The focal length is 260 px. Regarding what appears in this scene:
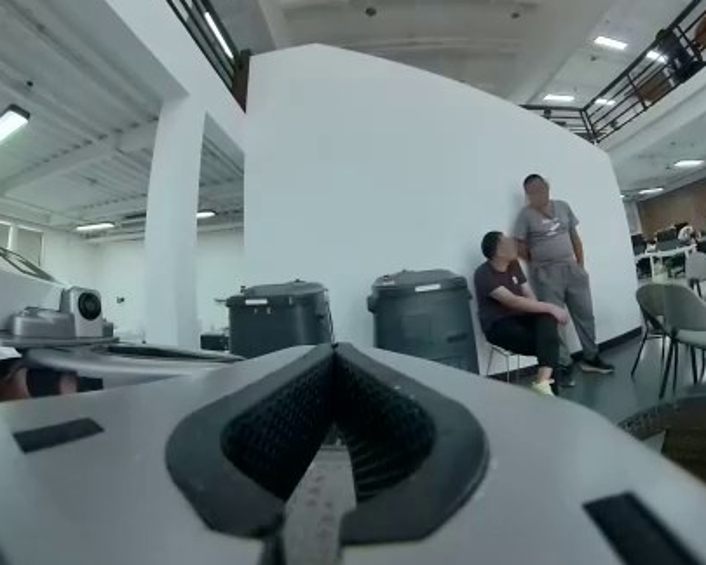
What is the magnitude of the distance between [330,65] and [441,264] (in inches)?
89.67

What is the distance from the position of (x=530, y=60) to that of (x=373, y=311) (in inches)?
272.41

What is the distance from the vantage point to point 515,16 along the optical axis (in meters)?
3.172

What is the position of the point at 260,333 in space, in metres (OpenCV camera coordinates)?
(-0.493, 0.291, 1.406)

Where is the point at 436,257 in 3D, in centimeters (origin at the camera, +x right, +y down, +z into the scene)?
(68.4, -19.1, 211.8)

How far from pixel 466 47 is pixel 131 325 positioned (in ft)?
31.670

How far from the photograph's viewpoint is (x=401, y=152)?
2102 mm

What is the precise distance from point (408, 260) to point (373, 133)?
118.0cm

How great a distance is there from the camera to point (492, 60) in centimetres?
466.5

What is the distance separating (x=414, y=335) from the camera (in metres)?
1.419

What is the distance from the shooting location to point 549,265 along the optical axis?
191.9 cm

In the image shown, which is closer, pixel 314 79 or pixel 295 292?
pixel 295 292

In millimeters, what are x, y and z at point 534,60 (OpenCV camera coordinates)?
(4286, -4685, 3937)

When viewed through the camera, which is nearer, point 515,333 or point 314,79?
point 515,333

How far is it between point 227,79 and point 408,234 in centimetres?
258.5

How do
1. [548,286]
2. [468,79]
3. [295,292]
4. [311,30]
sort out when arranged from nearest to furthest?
[295,292] < [548,286] < [311,30] < [468,79]

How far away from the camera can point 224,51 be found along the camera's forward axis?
197.6cm

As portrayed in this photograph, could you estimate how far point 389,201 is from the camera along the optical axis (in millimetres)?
2116

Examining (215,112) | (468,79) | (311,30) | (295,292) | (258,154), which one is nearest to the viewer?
(295,292)

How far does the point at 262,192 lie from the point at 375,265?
1196 millimetres

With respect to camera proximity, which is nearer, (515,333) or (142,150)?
(515,333)

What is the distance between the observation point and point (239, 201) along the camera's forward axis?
145.96 inches

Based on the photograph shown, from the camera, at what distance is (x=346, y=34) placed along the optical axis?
12.797ft
